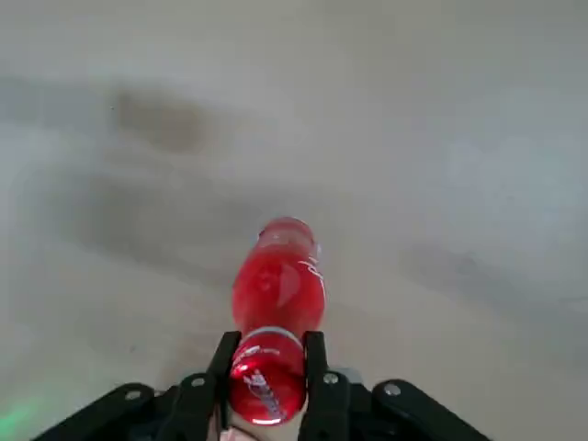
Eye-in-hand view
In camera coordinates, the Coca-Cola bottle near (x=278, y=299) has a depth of 0.164 m.
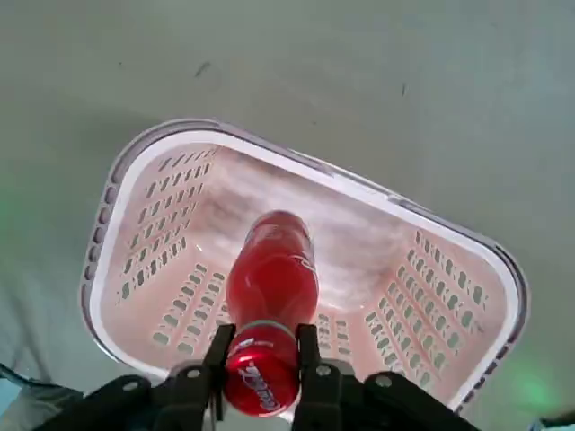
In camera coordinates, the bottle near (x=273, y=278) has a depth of 0.170 m.
